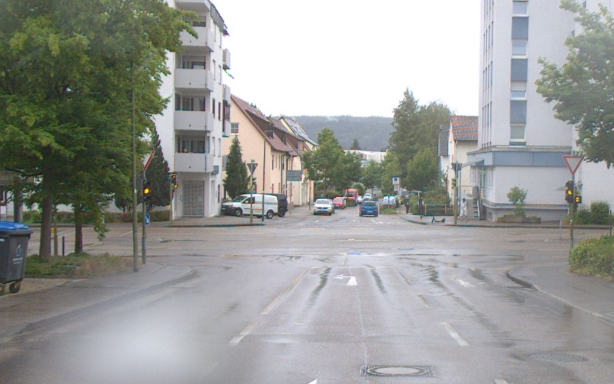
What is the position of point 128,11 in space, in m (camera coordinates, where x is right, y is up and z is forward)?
(-4.27, 4.11, 23.93)

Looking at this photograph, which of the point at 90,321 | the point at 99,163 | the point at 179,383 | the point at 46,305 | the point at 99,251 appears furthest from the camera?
the point at 99,251

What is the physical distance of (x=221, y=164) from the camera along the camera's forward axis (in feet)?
260

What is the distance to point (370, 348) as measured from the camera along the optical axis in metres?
11.6

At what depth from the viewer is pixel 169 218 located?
66.3 metres

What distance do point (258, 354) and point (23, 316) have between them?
5.20 metres

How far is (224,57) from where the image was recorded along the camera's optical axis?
3152 inches

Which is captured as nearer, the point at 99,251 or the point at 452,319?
the point at 452,319

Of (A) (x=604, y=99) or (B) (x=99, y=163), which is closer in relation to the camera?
(B) (x=99, y=163)

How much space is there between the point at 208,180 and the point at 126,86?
4388cm

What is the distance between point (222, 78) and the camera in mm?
79622

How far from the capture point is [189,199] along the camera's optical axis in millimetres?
71671

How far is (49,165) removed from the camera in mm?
26096

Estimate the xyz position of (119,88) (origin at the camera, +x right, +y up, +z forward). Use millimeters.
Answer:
(-4868, 2559, 26011)

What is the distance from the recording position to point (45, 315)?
15.0 metres

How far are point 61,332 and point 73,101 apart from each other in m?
15.6

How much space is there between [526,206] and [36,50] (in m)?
50.0

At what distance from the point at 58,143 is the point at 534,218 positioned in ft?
151

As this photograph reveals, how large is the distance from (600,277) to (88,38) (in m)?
13.5

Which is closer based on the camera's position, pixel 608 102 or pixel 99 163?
pixel 99 163

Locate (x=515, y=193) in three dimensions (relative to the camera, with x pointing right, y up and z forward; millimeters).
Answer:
(13770, -73, 63508)

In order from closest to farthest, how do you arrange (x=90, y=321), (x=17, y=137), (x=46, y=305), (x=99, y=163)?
(x=90, y=321) < (x=46, y=305) < (x=17, y=137) < (x=99, y=163)

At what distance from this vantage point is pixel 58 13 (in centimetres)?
2339
